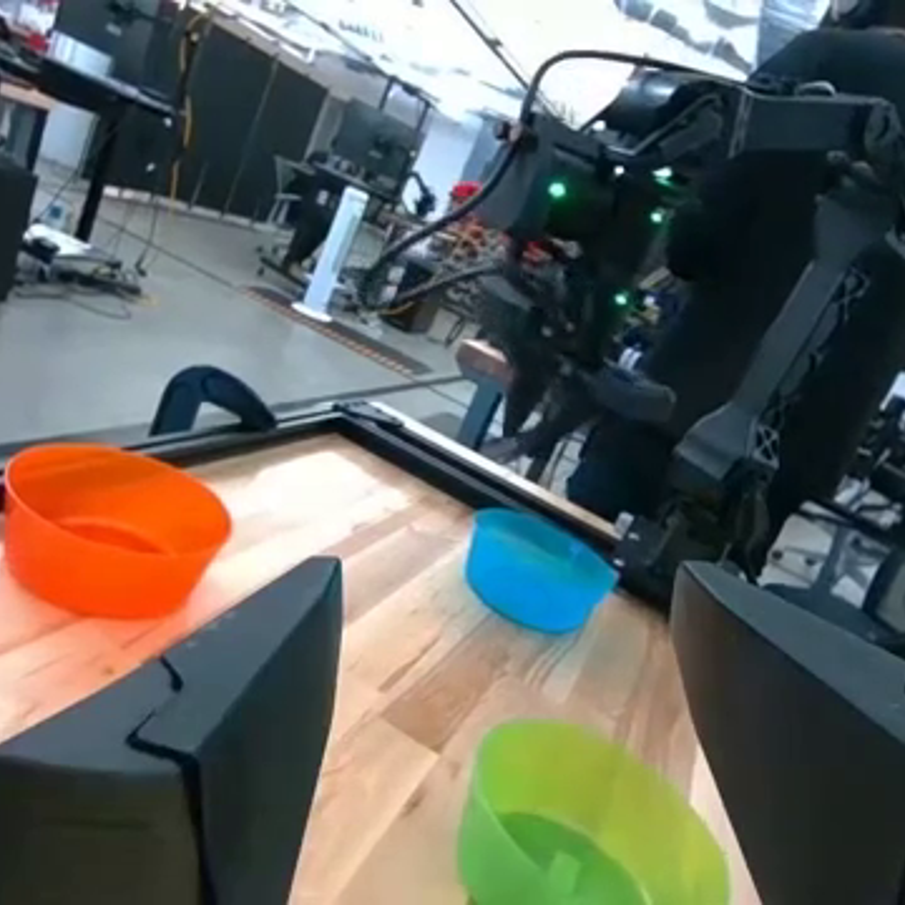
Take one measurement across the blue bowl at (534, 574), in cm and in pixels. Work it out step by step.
True size: about 10.6 cm
Edge pixels: (470, 542), (594, 603)
Size in the image = sqrt((594 - 470)^2 + (603 - 542)^2) = 138 px
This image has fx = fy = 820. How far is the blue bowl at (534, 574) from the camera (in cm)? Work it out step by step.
Depth = focal length * true size / size in the image = 820 * 10.6 / 138 = 63.0 cm
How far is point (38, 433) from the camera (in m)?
2.64
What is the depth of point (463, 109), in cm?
506.7
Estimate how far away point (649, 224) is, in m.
0.53
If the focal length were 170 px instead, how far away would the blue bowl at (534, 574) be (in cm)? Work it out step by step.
Depth = focal length * true size / size in the image = 170 * 10.6 / 138 = 13.1 cm
